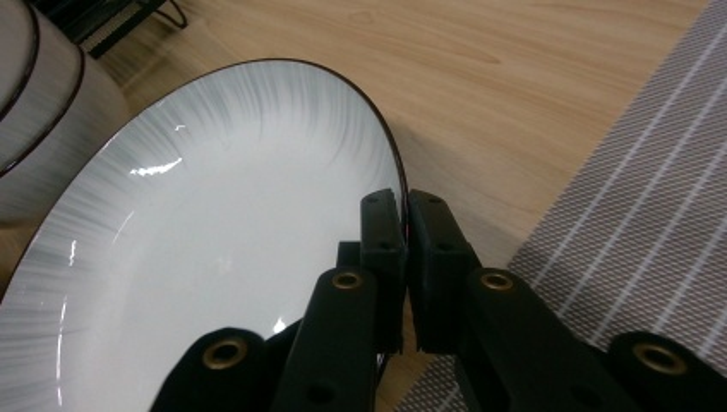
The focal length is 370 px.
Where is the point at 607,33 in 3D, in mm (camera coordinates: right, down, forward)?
(125, -88, 189)

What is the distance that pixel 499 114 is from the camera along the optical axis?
0.184 m

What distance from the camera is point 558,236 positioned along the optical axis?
0.149 meters

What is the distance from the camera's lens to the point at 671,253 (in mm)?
135

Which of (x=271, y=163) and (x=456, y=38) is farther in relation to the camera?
(x=456, y=38)

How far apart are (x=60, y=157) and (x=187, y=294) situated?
92mm

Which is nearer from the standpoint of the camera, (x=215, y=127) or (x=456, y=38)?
(x=215, y=127)

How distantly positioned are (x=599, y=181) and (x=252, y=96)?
0.161 meters

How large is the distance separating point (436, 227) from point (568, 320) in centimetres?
8.4

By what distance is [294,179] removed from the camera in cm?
18.0

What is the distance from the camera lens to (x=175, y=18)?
318mm

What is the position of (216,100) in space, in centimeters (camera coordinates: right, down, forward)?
(-7.4, -5.3, 18.9)

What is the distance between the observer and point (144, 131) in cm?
19.4

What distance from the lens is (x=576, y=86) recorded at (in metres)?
0.179

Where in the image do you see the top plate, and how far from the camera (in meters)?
(213, 249), 0.184 meters

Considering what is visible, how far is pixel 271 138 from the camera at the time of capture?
187 mm

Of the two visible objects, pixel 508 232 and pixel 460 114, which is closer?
pixel 508 232

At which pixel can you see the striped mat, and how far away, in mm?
(633, 181), 151 mm

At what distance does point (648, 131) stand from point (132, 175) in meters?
0.247
